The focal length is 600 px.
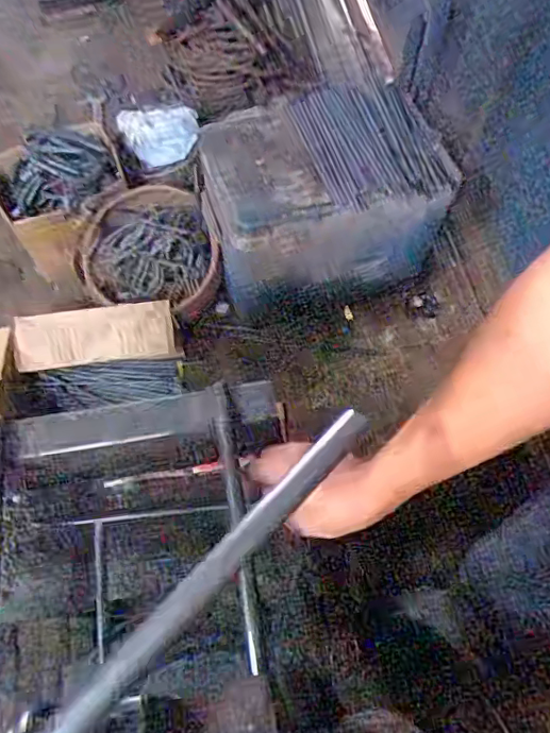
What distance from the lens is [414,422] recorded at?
42.8 cm

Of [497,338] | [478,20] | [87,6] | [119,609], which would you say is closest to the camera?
[497,338]

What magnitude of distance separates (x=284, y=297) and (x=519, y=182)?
0.572 meters

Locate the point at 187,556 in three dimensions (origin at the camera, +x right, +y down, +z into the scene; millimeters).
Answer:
(-81, 175, 554)

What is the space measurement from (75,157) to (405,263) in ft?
2.671

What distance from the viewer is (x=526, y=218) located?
4.462 ft

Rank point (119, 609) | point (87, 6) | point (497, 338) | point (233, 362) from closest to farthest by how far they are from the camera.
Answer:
point (497, 338) → point (119, 609) → point (233, 362) → point (87, 6)

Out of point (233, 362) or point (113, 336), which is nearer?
point (113, 336)

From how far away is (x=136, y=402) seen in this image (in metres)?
1.372

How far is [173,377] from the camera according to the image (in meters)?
1.380

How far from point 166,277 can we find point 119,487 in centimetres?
84.0

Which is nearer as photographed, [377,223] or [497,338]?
[497,338]

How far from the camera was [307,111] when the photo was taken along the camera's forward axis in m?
1.282

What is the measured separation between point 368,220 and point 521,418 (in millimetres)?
899

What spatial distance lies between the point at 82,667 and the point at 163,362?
0.895 m

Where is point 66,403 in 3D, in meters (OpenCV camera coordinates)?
(-0.451, 0.079, 1.300)

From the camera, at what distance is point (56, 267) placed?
1479 millimetres

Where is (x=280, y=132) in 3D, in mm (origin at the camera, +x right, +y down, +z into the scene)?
(11, -493, 1254)

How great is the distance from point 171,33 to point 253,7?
259 mm

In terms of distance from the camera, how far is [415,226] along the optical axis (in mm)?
1294

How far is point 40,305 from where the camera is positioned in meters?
1.550

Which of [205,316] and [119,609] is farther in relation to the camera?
[205,316]

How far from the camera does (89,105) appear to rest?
203.3 cm
